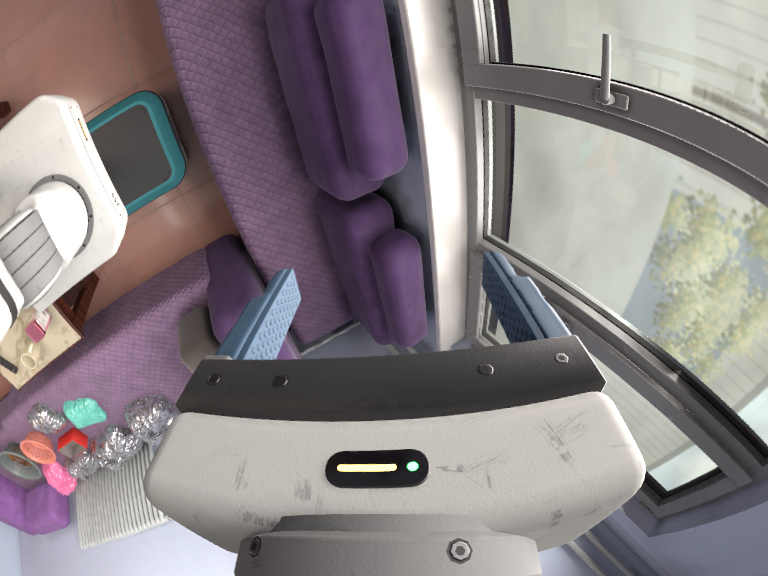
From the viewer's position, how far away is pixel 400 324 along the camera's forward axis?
4.019ft

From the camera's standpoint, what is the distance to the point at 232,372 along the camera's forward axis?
76mm

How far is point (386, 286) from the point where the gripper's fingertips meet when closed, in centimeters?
93.9

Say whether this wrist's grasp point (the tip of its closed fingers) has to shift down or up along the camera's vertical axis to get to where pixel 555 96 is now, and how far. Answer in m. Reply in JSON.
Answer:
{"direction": "up", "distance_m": 0.387}

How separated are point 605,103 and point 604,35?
12.4 centimetres

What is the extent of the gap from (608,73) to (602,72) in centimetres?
1.1

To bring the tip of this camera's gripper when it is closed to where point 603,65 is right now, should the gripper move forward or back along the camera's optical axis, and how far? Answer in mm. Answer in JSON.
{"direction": "forward", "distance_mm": 159}

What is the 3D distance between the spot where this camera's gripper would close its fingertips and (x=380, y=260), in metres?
0.868

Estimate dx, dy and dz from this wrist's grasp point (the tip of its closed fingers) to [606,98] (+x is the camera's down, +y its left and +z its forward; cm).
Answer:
(-31.5, -37.5, 19.4)

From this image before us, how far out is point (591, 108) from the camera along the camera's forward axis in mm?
443

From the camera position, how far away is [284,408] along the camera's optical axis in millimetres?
64

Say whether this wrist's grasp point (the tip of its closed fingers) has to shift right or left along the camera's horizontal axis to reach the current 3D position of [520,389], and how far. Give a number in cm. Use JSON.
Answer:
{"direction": "right", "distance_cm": 2.8}

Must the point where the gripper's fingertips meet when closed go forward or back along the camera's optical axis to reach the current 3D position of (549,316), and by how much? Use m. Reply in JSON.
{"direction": "back", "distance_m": 0.062}

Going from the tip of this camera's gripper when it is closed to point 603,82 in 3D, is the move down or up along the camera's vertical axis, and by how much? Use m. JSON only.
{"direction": "up", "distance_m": 0.338}

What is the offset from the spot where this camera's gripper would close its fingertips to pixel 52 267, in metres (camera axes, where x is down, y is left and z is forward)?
(-0.021, 0.440, 0.073)

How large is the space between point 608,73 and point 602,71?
11 mm

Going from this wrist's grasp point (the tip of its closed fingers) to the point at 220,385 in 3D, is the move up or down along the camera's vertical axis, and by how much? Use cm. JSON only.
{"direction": "down", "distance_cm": 3.2}

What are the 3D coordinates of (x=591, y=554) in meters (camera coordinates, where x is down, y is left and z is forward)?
(1.088, -0.847, 0.713)

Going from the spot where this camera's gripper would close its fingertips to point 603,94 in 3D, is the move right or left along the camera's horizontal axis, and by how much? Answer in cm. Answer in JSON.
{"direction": "right", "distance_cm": 36.9}

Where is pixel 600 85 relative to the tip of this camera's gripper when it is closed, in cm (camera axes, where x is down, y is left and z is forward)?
(-36.7, -39.6, 21.8)
